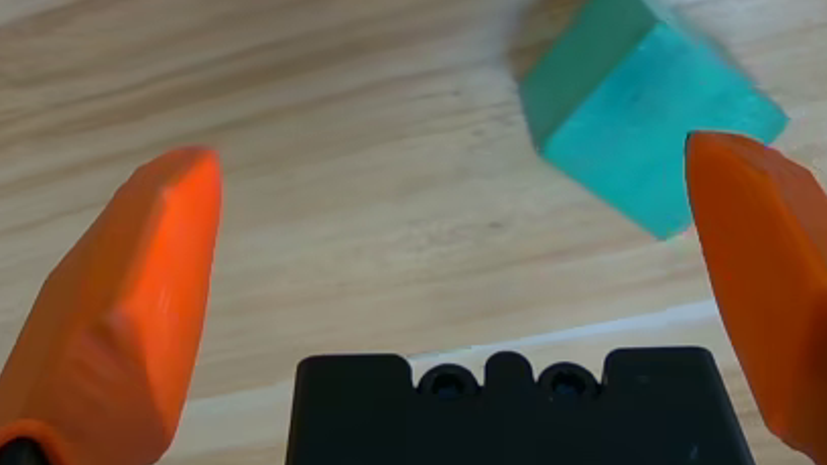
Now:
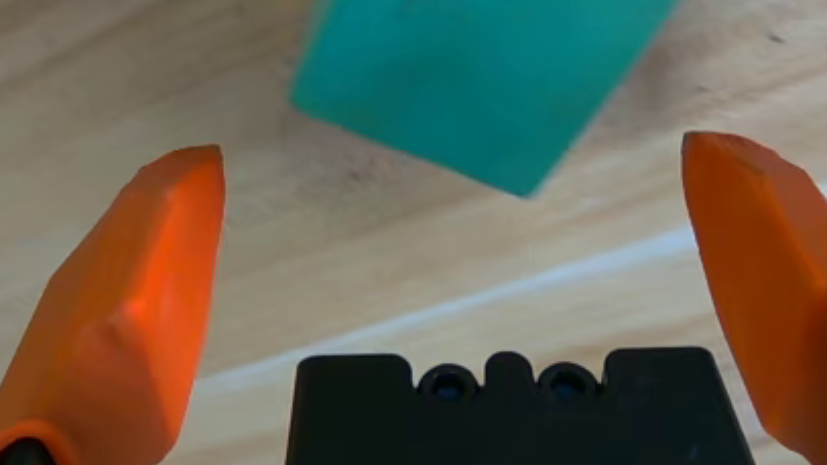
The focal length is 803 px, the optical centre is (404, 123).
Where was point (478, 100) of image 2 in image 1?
[652, 170]
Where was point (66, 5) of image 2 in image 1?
[335, 67]
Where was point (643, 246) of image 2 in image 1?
[687, 310]
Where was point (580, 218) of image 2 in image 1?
[647, 281]
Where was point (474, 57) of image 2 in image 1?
[658, 143]
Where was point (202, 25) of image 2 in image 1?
[426, 97]
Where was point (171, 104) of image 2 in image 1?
[382, 150]
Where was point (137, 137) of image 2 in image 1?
[347, 170]
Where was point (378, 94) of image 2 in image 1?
[594, 156]
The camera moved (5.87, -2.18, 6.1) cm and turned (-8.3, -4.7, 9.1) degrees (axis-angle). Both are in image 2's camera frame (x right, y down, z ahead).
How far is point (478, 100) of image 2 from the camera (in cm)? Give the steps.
In image 1: (652, 170)
Lens distortion: small
Without the rotation = (652, 170) rotated by (8.3, 4.7, -9.1) degrees = (723, 7)
Disparity in x = 723 - 478 = 245 px
Pixels from centre = 723 - 404 = 319 px
Depth = (focal length · move right - pixels from centre · move ahead) / disparity = (803 · 5.87 - 319 · 6.1) / 245 = (4713.61 - 1945.9) / 245 = 2767.71 / 245 = 11.3 cm
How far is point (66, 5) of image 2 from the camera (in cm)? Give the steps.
In image 1: (335, 67)
Lens distortion: small
Without the rotation = (335, 67) rotated by (8.3, 4.7, -9.1) degrees = (383, -44)
Disparity in x = 383 - 66 = 317 px
Pixels from centre = 383 - 404 = -21 px
Depth = (focal length · move right - pixels from centre · move ahead) / disparity = (803 · 5.87 - (-21) · 6.1) / 317 = (4713.61 - (-128.1)) / 317 = 4841.71 / 317 = 15.3 cm
